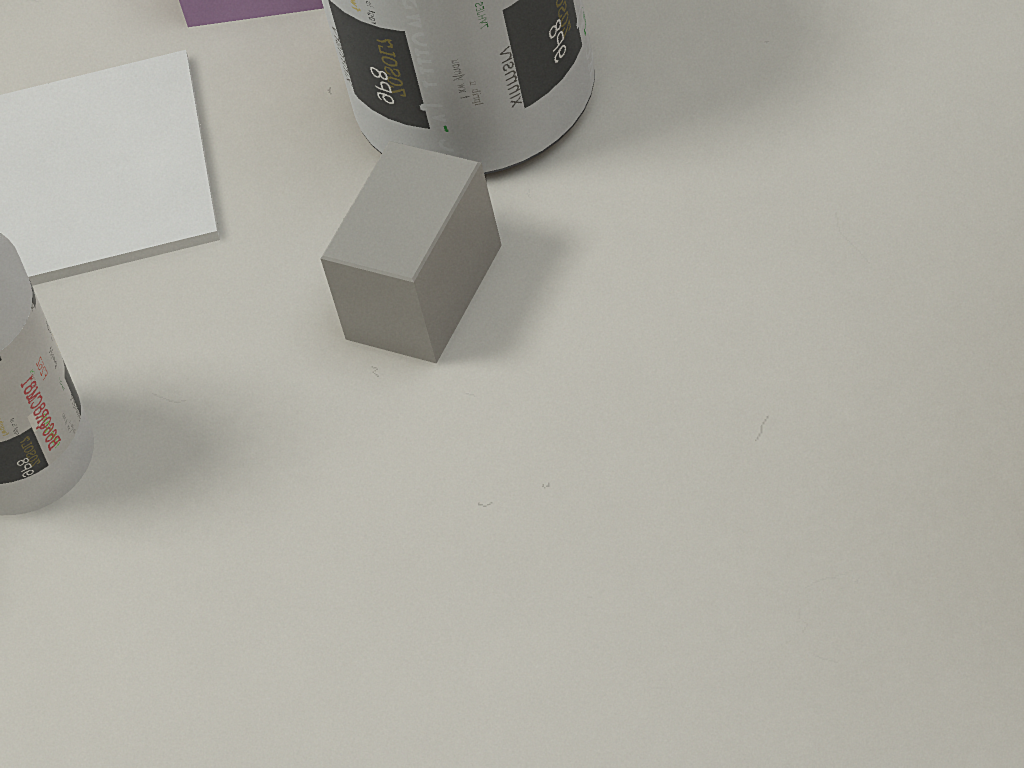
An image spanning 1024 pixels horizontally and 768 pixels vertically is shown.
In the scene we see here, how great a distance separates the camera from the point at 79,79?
1.047 meters

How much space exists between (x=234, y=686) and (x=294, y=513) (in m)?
0.057

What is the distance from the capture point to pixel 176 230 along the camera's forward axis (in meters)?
1.002

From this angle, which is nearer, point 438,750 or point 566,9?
point 438,750

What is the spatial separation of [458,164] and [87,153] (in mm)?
135

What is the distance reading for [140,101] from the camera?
103.7cm

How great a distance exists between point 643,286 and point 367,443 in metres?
0.092

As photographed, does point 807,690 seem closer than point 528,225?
Yes

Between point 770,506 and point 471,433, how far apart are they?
8.9 centimetres

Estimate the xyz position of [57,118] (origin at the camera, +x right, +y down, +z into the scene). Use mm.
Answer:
(-139, -81, 1038)

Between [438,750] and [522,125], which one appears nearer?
[438,750]

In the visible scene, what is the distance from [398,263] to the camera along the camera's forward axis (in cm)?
93.6

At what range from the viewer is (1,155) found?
1.032 m

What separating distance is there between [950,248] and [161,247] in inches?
9.12

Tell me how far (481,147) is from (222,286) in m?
0.086

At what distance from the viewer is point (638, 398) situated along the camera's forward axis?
0.942 m

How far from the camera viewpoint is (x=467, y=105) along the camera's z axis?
38.31 inches

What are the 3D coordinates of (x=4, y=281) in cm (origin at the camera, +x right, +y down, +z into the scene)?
(-13.4, -2.7, 89.5)

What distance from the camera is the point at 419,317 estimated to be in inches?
37.19

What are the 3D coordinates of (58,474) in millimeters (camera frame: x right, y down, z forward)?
(-127, 25, 946)

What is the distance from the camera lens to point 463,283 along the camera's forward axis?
964 mm
